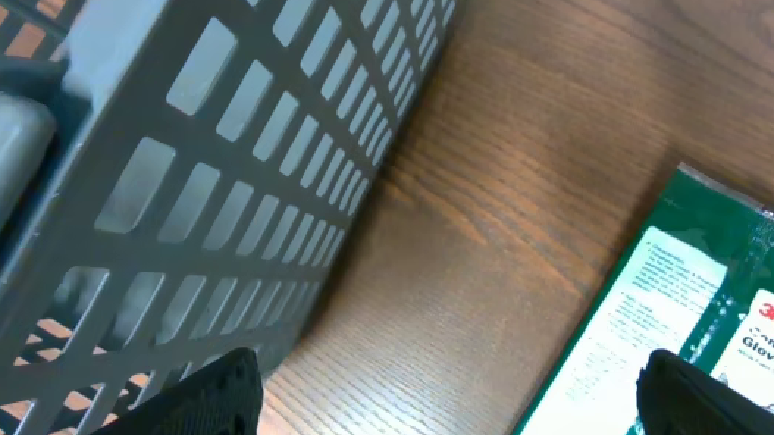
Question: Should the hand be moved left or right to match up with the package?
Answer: right

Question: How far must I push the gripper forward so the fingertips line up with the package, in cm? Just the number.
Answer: 15.9

